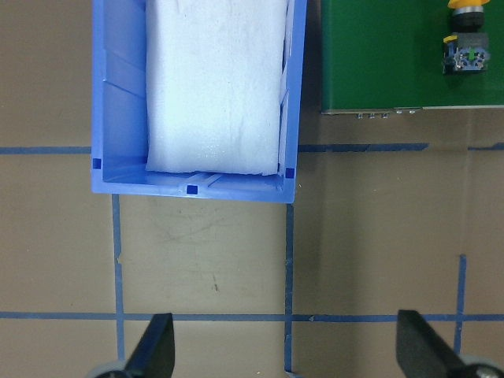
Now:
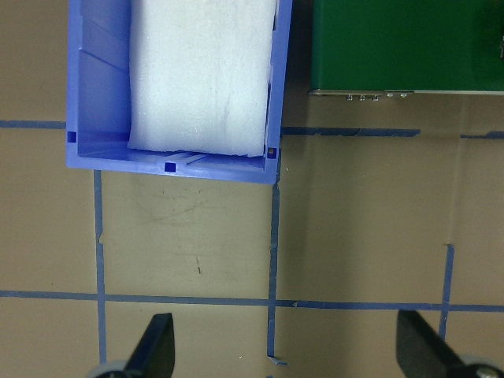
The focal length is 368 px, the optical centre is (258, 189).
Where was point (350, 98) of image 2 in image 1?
[360, 116]
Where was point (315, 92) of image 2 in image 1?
[327, 112]
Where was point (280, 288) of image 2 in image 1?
[296, 303]
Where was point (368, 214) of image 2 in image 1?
[381, 228]
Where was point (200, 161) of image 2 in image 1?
[218, 182]
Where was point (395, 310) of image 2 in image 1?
hidden
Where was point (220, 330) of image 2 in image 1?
[238, 346]
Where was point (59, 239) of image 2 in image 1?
[78, 260]
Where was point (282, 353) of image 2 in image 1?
[299, 368]
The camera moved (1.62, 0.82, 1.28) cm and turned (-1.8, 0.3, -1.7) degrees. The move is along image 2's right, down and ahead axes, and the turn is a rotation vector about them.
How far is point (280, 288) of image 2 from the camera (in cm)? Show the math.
In image 1: (296, 303)
Lens distortion: small
Without the rotation = (296, 303) rotated by (1.8, -0.3, 1.7) degrees = (291, 291)
Disparity in x = 291 − 280 = 11 px
Pixels from centre = 291 − 258 = 33 px
Depth = (focal length × move right − pixels from centre × move ahead) ÷ disparity = (368 × 1.62 − 33 × 1.28) ÷ 11 = (596.16 − 42.24) ÷ 11 = 553.92 ÷ 11 = 50.4 cm
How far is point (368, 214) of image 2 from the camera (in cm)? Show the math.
In image 1: (381, 228)
Lens distortion: small
Without the rotation = (381, 228) rotated by (1.8, -0.3, 1.7) degrees = (377, 220)
Disparity in x = 377 − 368 = 9 px, too small to triangulate
Depth by eye ≈ 49.5 cm
